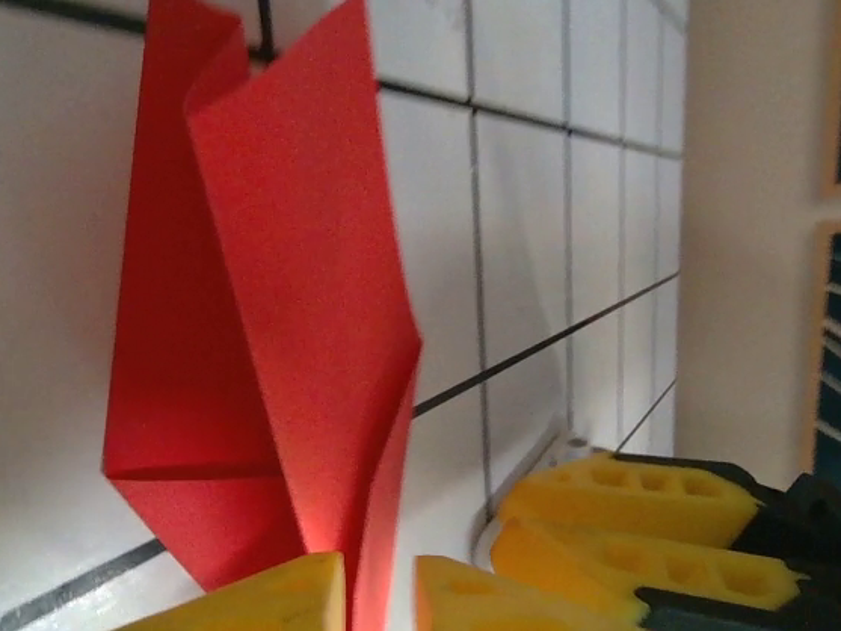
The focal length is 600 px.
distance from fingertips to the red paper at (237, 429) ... 0.045 meters
